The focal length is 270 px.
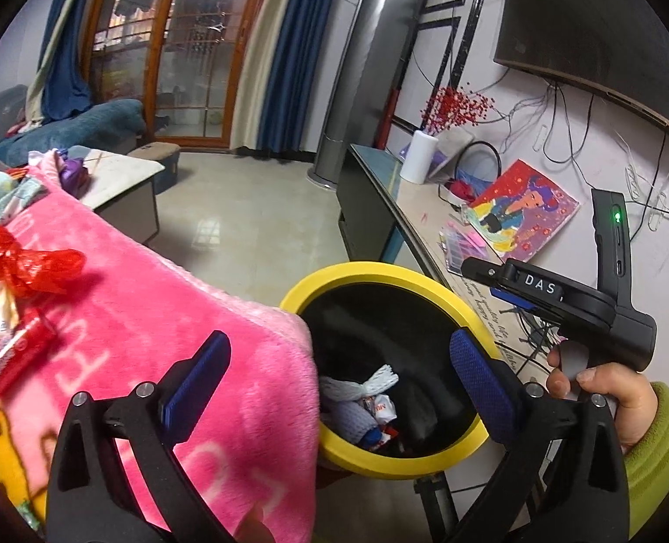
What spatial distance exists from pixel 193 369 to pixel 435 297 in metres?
0.336

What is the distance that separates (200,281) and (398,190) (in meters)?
0.765

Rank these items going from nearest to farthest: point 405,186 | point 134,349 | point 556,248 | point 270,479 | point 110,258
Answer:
point 270,479
point 134,349
point 110,258
point 556,248
point 405,186

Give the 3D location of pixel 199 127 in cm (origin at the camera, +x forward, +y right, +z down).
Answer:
(188.6, -118.2, -124.3)

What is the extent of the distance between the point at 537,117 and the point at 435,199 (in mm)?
499

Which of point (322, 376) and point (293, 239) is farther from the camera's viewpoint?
point (293, 239)

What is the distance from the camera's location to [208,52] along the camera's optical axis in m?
1.454

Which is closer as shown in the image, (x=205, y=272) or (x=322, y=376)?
(x=322, y=376)

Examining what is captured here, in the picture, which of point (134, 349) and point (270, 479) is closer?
point (270, 479)

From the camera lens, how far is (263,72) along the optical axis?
4.637 feet

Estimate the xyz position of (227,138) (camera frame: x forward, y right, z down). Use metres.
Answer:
(1.904, -0.887, -1.088)

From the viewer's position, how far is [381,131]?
1.681 m

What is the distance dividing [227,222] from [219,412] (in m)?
1.235

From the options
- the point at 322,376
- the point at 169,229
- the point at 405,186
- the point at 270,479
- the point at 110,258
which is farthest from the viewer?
the point at 169,229

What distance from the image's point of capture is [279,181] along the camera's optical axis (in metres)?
1.707

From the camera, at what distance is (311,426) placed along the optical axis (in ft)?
0.513

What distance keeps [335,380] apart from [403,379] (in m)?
0.121

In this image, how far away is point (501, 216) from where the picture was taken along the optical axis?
700mm

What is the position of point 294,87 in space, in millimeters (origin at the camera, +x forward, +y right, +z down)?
(1543, -286, -1276)

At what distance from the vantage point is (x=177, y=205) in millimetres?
1237

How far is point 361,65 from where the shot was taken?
1272 mm

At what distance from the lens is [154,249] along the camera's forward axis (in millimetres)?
965

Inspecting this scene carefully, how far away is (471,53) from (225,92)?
185.1cm
